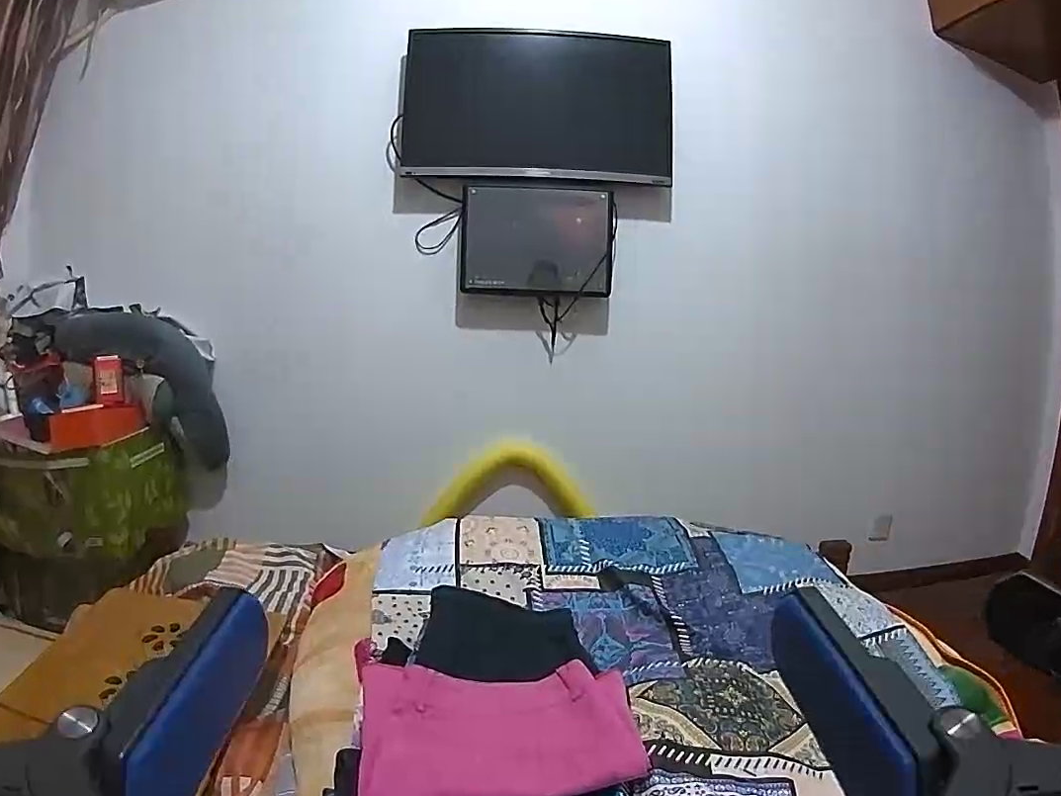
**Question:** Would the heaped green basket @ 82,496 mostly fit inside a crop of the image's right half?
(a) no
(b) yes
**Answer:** a

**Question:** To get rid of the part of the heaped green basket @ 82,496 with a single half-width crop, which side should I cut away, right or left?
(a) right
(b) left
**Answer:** b

